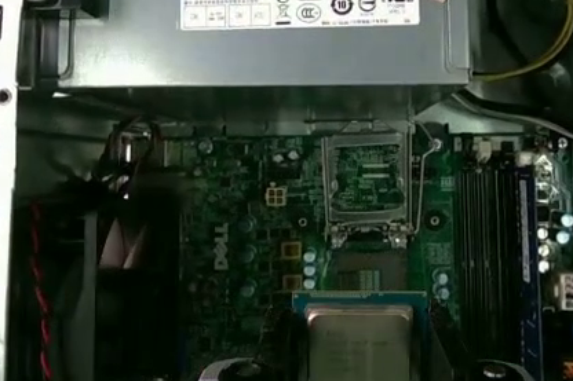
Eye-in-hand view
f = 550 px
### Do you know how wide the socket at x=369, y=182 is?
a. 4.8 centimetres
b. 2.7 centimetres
a. 4.8 centimetres

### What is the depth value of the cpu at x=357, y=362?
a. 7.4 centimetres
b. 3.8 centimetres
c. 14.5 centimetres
c. 14.5 centimetres

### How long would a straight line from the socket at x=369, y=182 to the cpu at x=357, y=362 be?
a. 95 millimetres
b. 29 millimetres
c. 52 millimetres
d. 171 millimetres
d. 171 millimetres

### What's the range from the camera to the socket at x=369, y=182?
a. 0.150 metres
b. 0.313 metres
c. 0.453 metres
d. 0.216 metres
b. 0.313 metres

